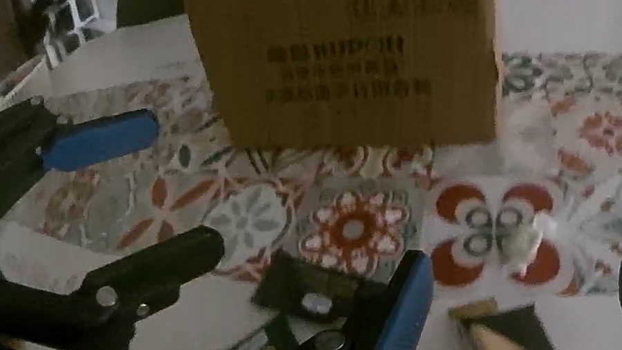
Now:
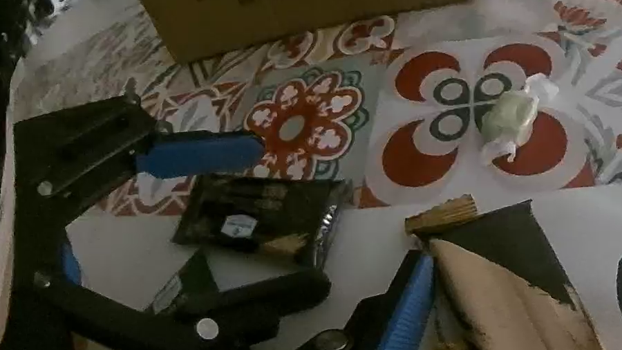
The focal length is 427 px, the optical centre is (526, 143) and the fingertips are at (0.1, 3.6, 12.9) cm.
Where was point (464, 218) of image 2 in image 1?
[491, 313]
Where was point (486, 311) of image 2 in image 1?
out of view
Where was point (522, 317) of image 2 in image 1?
out of view
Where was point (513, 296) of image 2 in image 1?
out of view
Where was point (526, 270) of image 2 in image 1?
[530, 346]
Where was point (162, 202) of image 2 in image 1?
[234, 269]
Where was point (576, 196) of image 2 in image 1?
[565, 301]
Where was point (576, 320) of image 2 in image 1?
out of view
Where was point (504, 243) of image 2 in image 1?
[517, 328]
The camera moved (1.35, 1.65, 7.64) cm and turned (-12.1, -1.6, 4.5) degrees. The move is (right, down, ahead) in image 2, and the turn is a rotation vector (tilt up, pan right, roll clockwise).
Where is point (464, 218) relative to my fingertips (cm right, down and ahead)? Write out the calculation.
Same point in image 1: (491, 313)
Lens distortion: small
Without the rotation = (491, 313) rotated by (12.1, 1.6, -4.5) degrees = (514, 217)
Shift in x = 514 − 464 = 50 px
Pixels from centre = 514 − 526 = -12 px
Depth = (focal length × move right − pixels from centre × move ahead) ÷ shift = (427 × 1.35 − (-12) × 7.64) ÷ 50 = (576.45 − (-91.68)) ÷ 50 = 668.13 ÷ 50 = 13.4 cm
Right of the camera = (x − centre x) × depth ÷ focal length = (464 − 526) × 13.4 ÷ 427 = -1.9 cm
Down from the camera = (y − centre y) × depth ÷ focal length = (218 − 143) × 13.4 ÷ 427 = 2.4 cm
Offset = (right, down, depth) − fingertips = (-1.9, 2.4, 13.4) − (0.1, 3.6, 12.9) = (-2.0, -1.2, 0.5) cm
Would the fingertips close on that exact spot? maybe
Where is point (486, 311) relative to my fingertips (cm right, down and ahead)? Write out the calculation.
Same point in image 1: out of view, so can't triangulate
Estimated depth ≈ 11.1 cm
Right of the camera ≈ -1.1 cm
Down from the camera ≈ 4.6 cm
Offset = (right, down, depth) − fingertips = (-1.1, 4.6, 11.1) − (0.1, 3.6, 12.9) = (-1.2, 1.0, -1.8) cm
Would the fingertips close on that exact spot? yes
